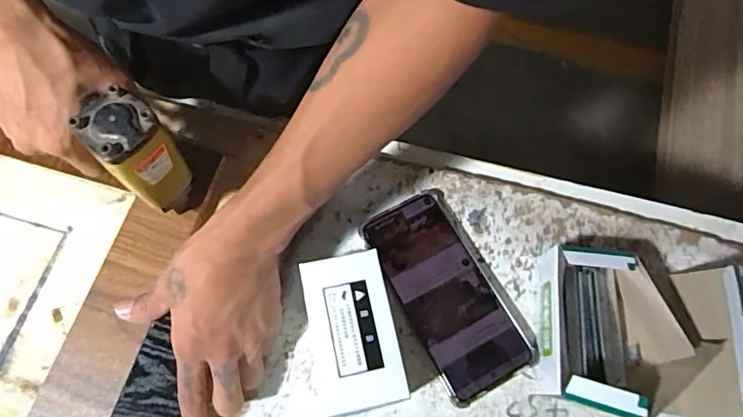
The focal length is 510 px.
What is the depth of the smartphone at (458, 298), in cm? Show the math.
Edge pixels: (399, 203), (502, 382)
Physical span across the view ≈ 17.2 cm
Span in the image = √((502 - 399)² + (382 - 203)²) = 207 px
Depth = focal length × physical span / span in the image = 510 × 17.2 / 207 = 42.4 cm
